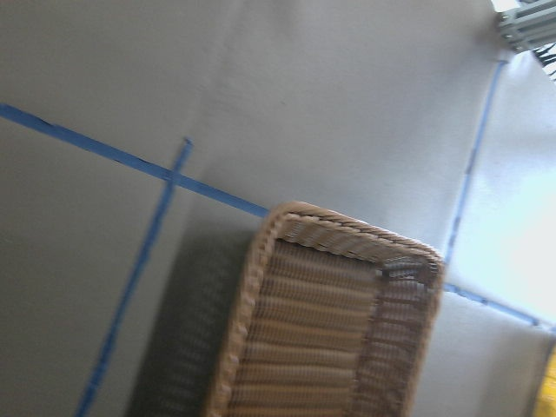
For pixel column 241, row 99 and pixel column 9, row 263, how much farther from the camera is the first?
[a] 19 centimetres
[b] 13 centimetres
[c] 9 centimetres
c

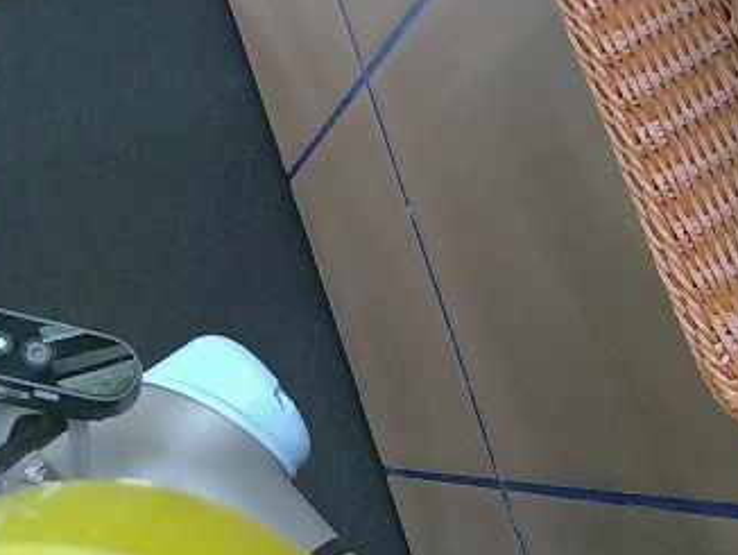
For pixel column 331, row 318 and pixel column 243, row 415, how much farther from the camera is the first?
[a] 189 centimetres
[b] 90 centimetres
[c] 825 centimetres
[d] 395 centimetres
b

